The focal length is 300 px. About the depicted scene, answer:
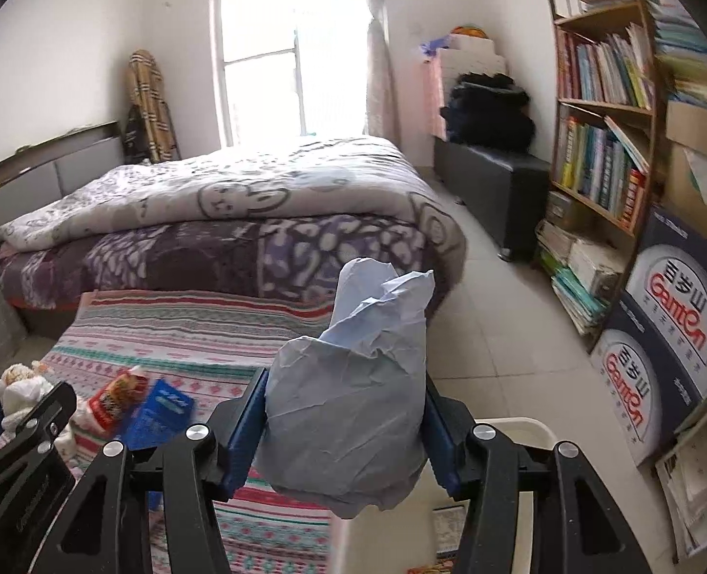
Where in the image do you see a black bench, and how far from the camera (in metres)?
[494,182], 1.071 metres

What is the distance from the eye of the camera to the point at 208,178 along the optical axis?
0.617 metres

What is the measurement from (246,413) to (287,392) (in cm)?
1.5

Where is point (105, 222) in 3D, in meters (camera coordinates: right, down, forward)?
(-0.683, -0.190, 0.610)

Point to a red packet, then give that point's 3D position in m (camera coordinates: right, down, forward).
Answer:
(118, 397), at (-0.278, 0.128, 0.259)

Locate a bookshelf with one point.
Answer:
(602, 143)

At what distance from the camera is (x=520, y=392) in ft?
1.966

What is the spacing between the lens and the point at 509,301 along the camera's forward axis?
0.898 m

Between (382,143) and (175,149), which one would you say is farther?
(175,149)

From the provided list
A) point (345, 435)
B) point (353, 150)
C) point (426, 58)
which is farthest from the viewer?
point (426, 58)

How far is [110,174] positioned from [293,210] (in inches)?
71.32

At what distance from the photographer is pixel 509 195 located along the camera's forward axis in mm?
949

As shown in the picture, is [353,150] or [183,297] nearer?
[183,297]

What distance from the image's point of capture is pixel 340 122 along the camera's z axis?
224.7 cm

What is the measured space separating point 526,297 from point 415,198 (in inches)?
24.94

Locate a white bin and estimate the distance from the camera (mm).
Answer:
(533, 436), 264 mm

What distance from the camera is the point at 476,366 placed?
68.5cm

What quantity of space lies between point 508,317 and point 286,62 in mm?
2485

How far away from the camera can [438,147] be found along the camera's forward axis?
2.005 meters

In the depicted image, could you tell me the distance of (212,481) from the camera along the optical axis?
55 millimetres

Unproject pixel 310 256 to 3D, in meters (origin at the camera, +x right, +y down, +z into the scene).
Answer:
(-0.070, -0.049, 0.489)
